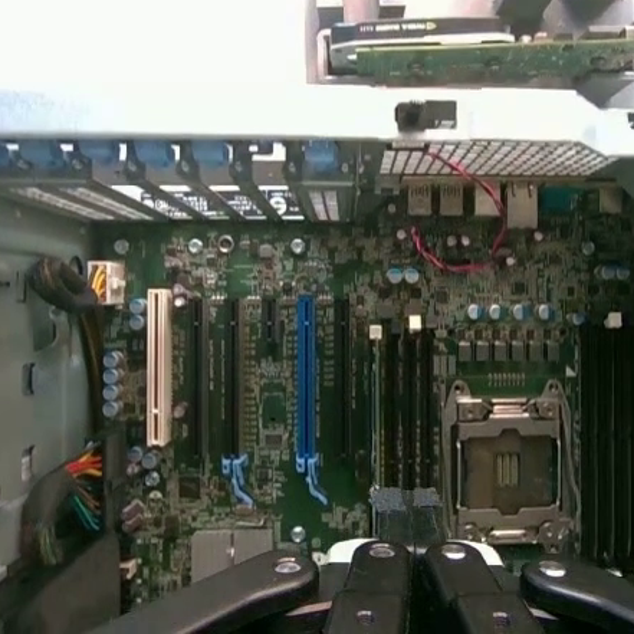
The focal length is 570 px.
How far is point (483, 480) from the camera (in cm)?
33.2
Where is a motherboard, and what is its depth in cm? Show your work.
Position in the image: (302, 371)
Edge pixels: (107, 416), (579, 359)
Span in the image = √((579 - 107)² + (416 - 359)²) = 475 px
True span ≈ 27.6 cm
Depth = focal length · true span / span in the image = 570 · 27.6 / 475 = 33.1 cm
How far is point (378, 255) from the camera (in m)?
0.335
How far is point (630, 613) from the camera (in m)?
0.081
